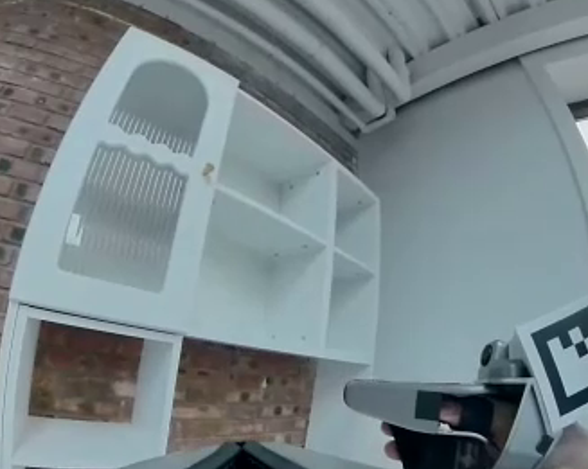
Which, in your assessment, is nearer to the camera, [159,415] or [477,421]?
[477,421]

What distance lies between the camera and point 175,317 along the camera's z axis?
42.9cm

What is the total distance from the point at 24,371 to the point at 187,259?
373 millimetres

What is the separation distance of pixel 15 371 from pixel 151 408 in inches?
10.95

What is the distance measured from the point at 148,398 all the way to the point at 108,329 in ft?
0.71

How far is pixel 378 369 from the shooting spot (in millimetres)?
1148

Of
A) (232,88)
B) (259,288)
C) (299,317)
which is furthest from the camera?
(259,288)

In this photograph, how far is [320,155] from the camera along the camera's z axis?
3.063 ft

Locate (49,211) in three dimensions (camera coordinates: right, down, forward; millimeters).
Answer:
(-371, -63, 330)

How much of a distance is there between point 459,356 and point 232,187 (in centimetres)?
106.8

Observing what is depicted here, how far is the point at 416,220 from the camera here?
136.3 cm

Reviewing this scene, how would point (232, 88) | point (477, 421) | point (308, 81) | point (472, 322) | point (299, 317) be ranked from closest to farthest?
point (477, 421) → point (232, 88) → point (299, 317) → point (472, 322) → point (308, 81)

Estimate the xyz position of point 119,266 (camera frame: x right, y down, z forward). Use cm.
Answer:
(-28.5, 4.1, 39.0)

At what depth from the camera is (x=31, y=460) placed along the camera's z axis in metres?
0.19

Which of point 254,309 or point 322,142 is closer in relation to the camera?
point 254,309

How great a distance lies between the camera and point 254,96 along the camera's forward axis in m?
1.26

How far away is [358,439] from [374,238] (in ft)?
2.45

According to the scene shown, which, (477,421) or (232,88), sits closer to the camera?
(477,421)

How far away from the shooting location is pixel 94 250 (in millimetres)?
369

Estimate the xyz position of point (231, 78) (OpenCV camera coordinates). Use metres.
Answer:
(-0.146, -0.419, 0.699)

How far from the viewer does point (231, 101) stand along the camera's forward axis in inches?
26.58

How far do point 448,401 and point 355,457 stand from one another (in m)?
0.91

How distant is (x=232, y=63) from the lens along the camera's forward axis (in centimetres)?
122.6
